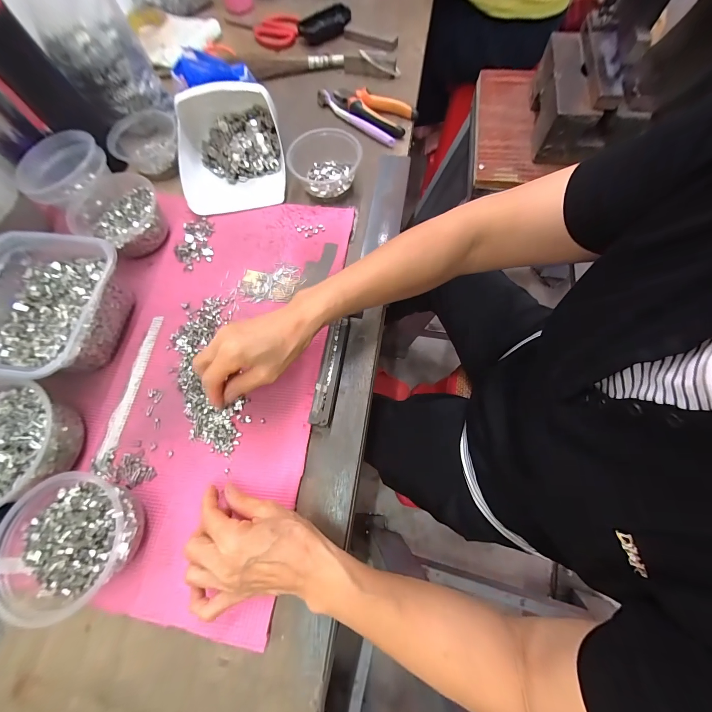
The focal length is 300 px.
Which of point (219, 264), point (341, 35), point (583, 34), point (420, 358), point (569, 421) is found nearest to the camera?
point (569, 421)

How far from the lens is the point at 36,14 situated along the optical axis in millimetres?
416

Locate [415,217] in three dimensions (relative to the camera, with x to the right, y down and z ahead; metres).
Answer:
(0.190, -0.440, 0.961)

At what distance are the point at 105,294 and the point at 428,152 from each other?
1320mm

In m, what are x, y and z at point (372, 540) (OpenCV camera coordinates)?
(0.049, 0.547, 0.899)

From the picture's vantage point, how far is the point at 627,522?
192mm

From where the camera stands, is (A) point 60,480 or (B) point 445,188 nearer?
(A) point 60,480

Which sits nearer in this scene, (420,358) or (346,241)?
(346,241)

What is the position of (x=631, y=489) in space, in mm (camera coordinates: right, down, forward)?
(170, 82, 187)

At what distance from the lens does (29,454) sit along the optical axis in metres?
0.308

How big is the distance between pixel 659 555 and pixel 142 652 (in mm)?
437

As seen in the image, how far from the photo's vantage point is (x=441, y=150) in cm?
123.1

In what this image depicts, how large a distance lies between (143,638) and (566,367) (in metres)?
0.473

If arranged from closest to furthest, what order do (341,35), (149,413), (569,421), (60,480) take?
(569,421) → (60,480) → (149,413) → (341,35)

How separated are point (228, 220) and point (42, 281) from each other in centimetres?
24.8

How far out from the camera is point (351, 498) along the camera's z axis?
1.093 ft

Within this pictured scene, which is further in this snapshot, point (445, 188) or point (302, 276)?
point (445, 188)

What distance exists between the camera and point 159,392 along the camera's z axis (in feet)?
1.215

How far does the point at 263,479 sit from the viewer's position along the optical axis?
33.2 centimetres

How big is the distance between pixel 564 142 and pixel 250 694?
0.804 m

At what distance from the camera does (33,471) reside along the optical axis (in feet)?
0.984

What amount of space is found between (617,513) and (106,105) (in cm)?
81.3

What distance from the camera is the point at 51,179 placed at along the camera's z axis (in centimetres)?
41.5
